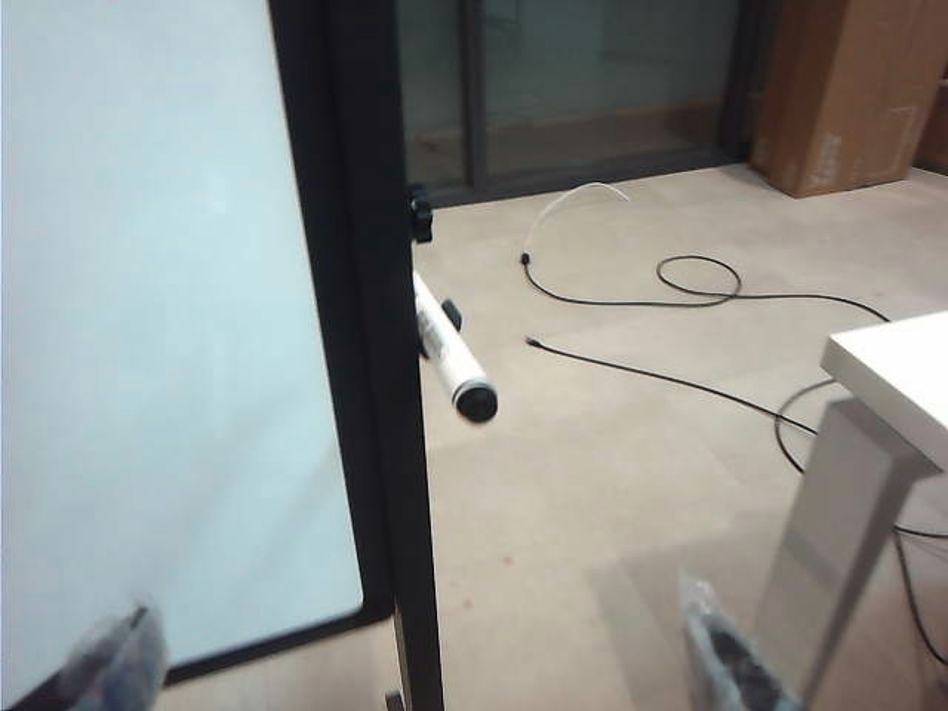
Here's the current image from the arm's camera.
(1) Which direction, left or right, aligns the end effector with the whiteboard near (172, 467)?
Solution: Left
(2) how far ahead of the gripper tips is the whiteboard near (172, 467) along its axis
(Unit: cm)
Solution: 14.8 centimetres
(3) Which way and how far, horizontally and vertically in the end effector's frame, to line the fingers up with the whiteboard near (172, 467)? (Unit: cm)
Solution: 12.1 centimetres left, 10.3 centimetres down
